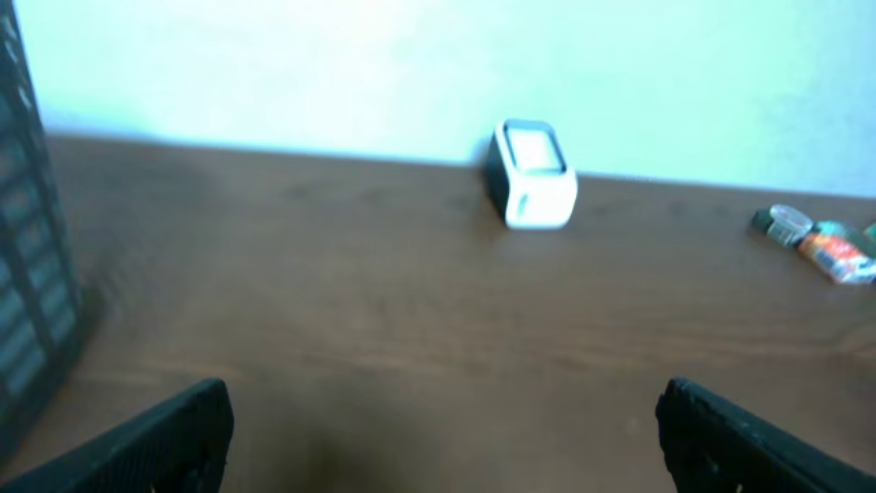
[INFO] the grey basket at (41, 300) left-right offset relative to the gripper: 23 cm to the left
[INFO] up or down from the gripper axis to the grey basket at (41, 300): down
